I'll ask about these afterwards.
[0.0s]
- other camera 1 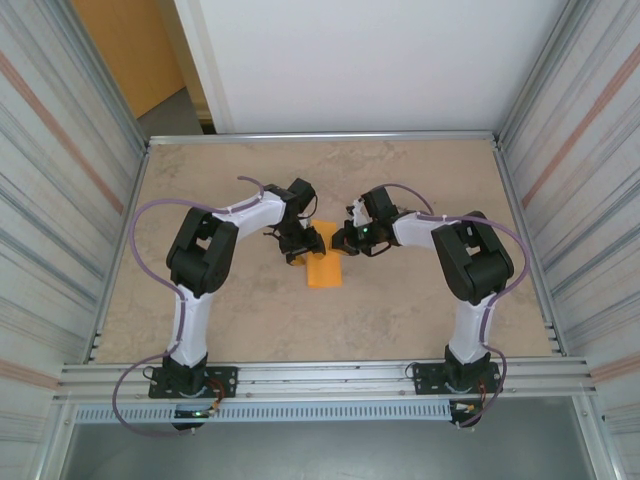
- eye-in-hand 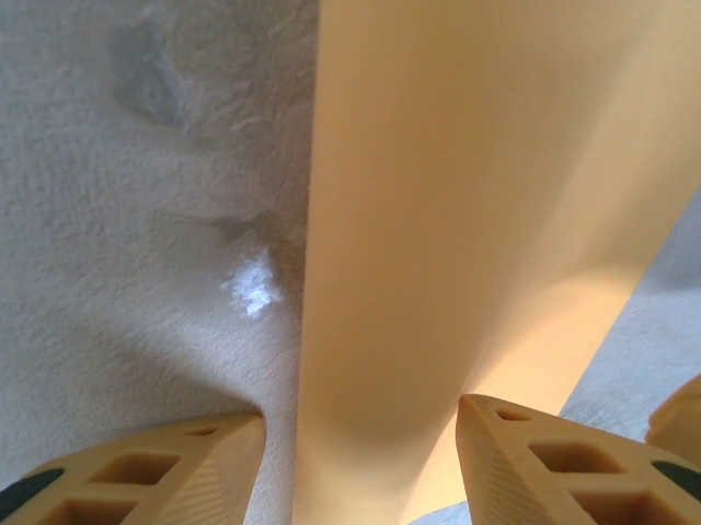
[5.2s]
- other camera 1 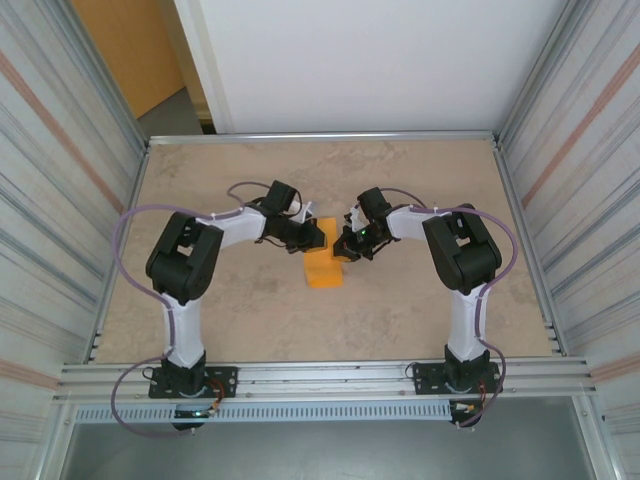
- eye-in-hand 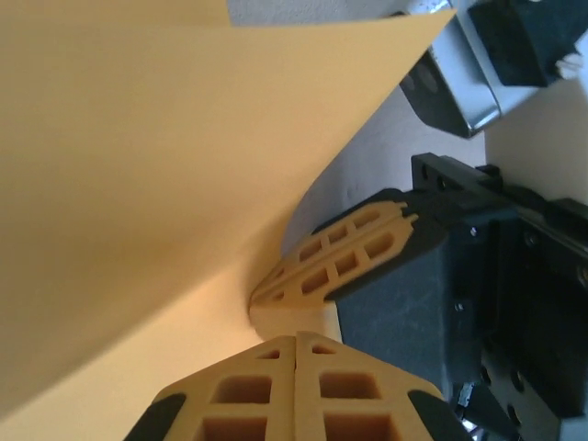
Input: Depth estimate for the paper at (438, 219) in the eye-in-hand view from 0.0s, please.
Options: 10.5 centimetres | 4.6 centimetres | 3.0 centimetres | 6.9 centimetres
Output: 6.9 centimetres
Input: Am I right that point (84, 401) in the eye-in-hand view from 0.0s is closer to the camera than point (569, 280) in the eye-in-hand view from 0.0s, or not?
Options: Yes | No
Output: Yes
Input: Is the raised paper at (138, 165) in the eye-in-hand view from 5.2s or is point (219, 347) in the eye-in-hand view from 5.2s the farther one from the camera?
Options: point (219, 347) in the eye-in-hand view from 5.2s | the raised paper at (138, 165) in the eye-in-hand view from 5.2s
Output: point (219, 347) in the eye-in-hand view from 5.2s
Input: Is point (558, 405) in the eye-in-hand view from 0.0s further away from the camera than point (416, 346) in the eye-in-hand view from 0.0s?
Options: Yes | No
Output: Yes
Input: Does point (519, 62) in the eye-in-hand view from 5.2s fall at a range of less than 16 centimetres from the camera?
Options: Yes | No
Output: Yes
